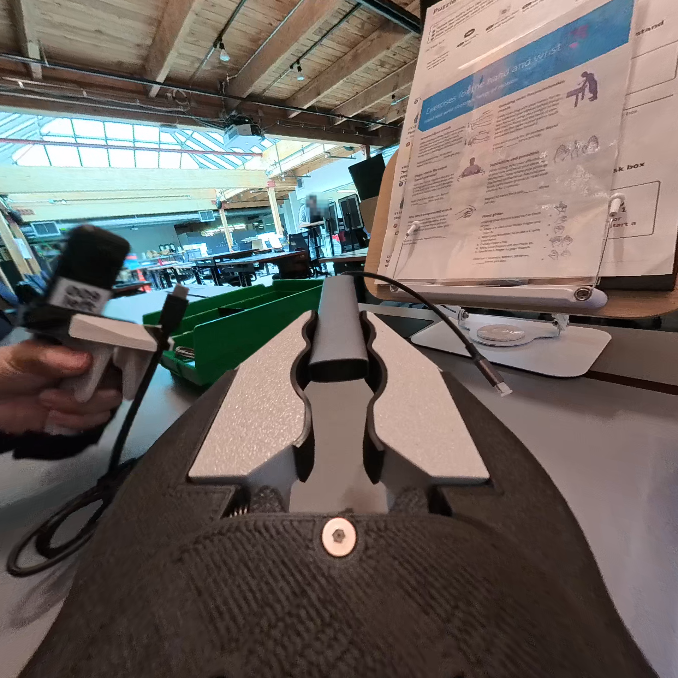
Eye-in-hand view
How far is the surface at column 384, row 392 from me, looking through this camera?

Around 3.3 in.

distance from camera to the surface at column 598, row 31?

10.8 in, roughly.

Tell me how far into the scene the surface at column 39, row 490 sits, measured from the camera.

That's 10.5 in.

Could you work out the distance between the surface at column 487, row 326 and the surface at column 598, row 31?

Best guess: 12.9 in.

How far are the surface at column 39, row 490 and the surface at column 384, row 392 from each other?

Straight line: 14.5 in.

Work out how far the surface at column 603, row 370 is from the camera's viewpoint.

The surface at column 603, row 370 sits about 12.3 in away.

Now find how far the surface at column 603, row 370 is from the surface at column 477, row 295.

About 6.5 in, straight-line.

